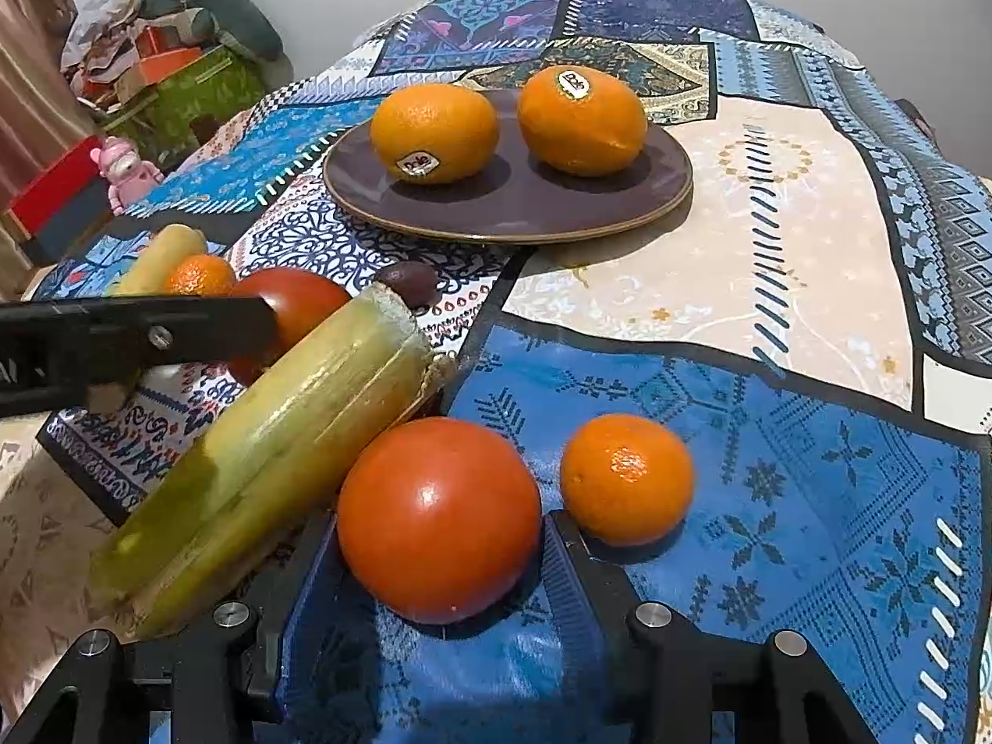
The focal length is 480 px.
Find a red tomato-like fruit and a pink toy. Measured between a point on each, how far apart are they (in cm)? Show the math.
Red tomato-like fruit: pixel (441, 510), depth: about 9.2 cm
Pink toy: pixel (132, 175), depth: about 78.0 cm
Offset in the image plane: about 81.7 cm
Depth offset = 78.0 - 9.2 = 68.8 cm
Total distance = sqrt(offset in the image plane^2 + depth offset^2) = sqrt(81.7^2 + 68.8^2) = 106.8 cm
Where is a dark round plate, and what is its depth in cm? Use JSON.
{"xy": [519, 200], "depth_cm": 21.3}
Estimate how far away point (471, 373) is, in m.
0.161
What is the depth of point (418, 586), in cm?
9.1
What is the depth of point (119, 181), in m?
0.768
